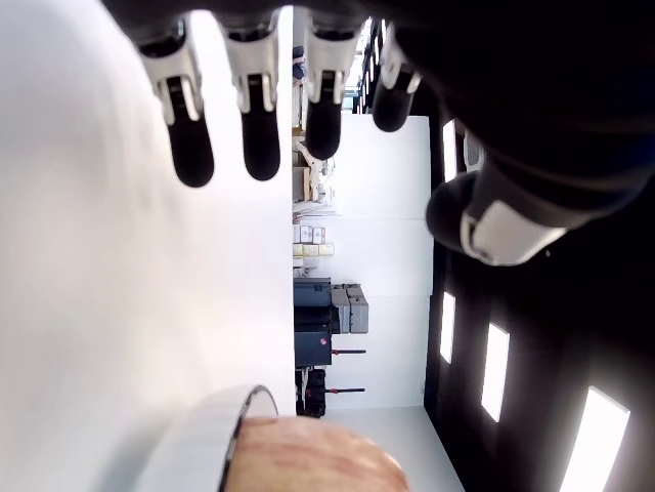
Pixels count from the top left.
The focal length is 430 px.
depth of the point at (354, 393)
approximately 4.55 m
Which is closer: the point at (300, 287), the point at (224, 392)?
the point at (224, 392)
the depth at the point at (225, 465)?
approximately 0.08 m
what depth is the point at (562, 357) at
approximately 2.44 m
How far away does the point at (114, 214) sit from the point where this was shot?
approximately 0.11 m
